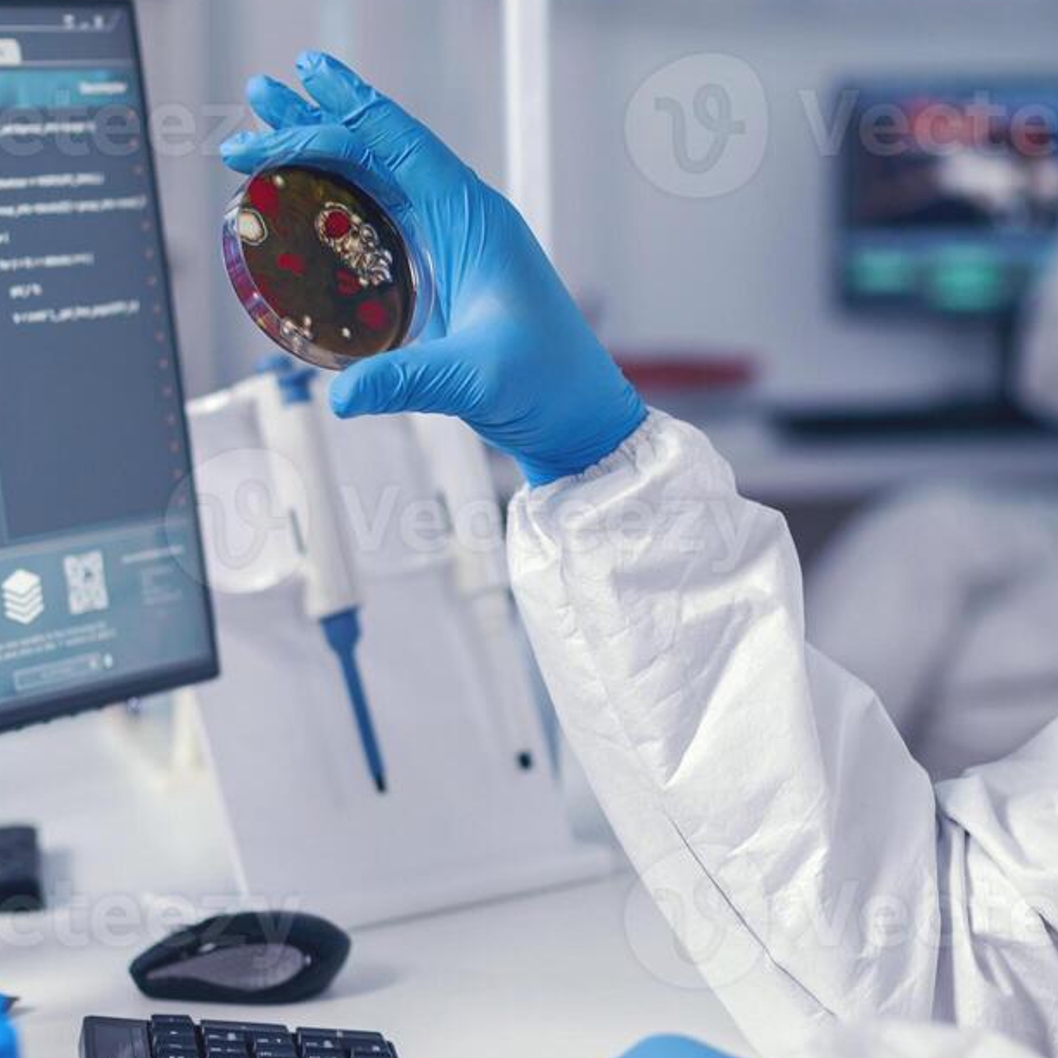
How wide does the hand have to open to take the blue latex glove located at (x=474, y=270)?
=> About 0.3 ft across.
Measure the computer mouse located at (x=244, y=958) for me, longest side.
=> Around 0.3 ft, longest side.
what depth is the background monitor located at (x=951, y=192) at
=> That's 12.6 ft.
